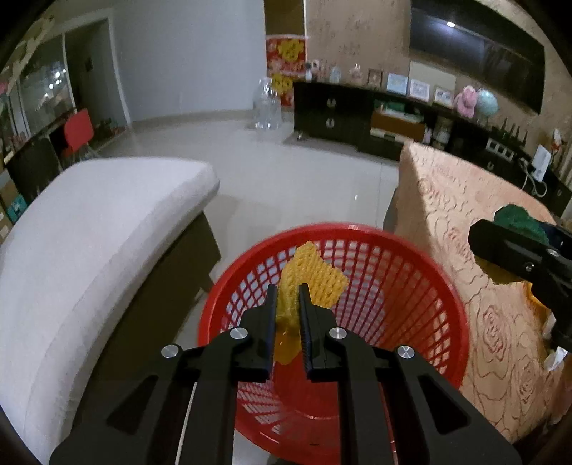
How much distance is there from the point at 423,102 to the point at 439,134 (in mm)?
337

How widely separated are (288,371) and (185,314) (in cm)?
32.0

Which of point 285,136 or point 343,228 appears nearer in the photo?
point 343,228

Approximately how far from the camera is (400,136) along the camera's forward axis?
1.17 meters

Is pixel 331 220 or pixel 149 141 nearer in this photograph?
pixel 331 220

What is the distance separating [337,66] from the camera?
1274 mm

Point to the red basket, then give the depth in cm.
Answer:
(460, 321), 12.2 cm

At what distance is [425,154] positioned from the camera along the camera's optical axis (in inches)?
18.98

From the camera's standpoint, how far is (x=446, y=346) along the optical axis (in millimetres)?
126

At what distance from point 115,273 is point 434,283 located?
0.38 metres

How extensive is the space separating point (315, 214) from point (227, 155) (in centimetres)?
79.3

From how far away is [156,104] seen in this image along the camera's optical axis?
204.8 cm

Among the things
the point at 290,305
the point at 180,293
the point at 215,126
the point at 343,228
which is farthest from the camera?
the point at 215,126

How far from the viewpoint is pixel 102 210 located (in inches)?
11.95

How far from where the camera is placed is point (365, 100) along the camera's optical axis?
42.21 inches

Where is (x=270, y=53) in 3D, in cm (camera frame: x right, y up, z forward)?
(-13.1, 150.1, 132.8)

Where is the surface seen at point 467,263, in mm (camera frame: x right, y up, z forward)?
(268, -38, 246)

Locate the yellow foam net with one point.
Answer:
(314, 282)

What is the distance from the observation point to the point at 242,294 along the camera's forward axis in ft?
0.64
